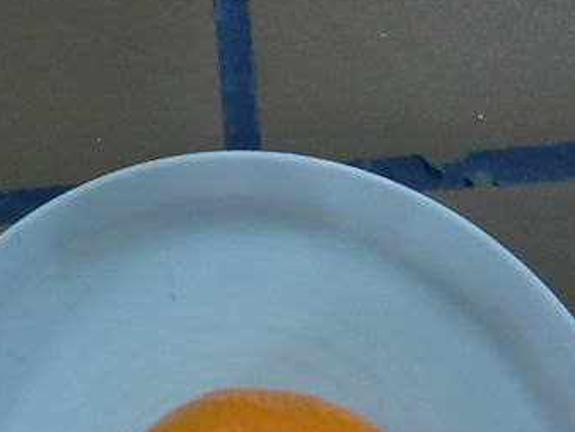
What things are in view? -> A plate, a rounded orange object, and blue tape
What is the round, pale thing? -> A plate
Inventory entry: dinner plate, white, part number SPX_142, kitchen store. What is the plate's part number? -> SPX_142
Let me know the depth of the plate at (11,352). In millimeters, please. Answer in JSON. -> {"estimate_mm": 199}
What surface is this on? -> It is a brownish-grey surface marked with strips of blue tape.
